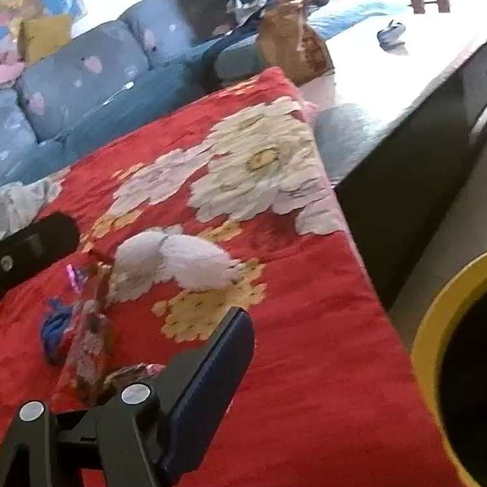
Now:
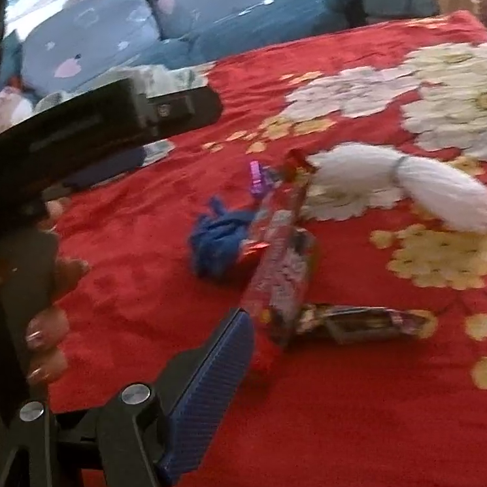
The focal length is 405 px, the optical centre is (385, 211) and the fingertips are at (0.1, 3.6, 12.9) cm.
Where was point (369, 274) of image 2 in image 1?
[147, 339]
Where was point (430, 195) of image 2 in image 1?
[172, 268]
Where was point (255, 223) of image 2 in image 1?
[73, 314]
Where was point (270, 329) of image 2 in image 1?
[77, 393]
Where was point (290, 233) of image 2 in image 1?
[90, 317]
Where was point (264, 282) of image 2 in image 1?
[72, 358]
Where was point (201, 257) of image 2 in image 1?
[45, 349]
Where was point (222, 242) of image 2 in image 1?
[54, 334]
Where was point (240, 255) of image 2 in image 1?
[62, 341]
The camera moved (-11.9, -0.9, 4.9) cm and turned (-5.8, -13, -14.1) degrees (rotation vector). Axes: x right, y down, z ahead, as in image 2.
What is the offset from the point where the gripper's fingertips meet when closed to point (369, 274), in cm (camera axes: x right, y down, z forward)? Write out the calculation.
In image 1: (147, 339)
Lens distortion: too large to triangulate
Depth by eye ≈ 24.2 cm
Right of the camera = (x - centre x) × depth / focal length = (369 - 385) × 24.2 / 405 = -1.0 cm
Down from the camera = (y - centre y) × depth / focal length = (274 - 211) × 24.2 / 405 = 3.8 cm
Offset = (right, down, depth) - fingertips = (-1.0, 3.8, 24.2) - (0.1, 3.6, 12.9) = (-1.1, 0.2, 11.3) cm
Between the fingers? no
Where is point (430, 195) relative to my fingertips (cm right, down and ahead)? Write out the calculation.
In image 1: (172, 268)
Lens distortion: too large to triangulate
Depth by eye ≈ 24.0 cm
Right of the camera = (x - centre x) × depth / focal length = (430 - 385) × 24.0 / 405 = 2.7 cm
Down from the camera = (y - centre y) × depth / focal length = (195 - 211) × 24.0 / 405 = -0.9 cm
Offset = (right, down, depth) - fingertips = (2.7, -0.9, 24.0) - (0.1, 3.6, 12.9) = (2.6, -4.5, 11.1) cm
Between the fingers? no
